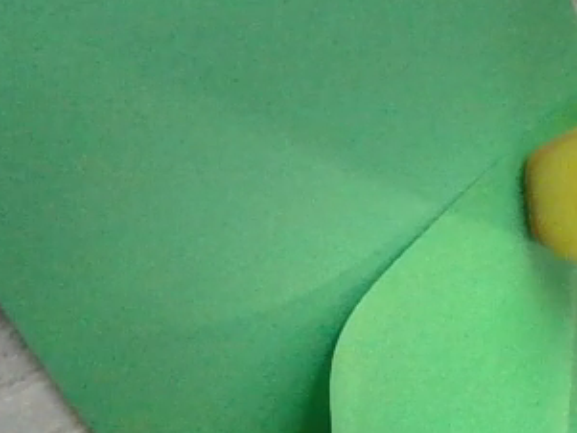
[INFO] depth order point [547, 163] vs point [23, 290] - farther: point [547, 163]
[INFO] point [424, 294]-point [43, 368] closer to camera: point [43, 368]
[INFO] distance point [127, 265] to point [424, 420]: 4.7 cm
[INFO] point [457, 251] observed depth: 10.6 cm
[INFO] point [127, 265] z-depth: 8.3 cm
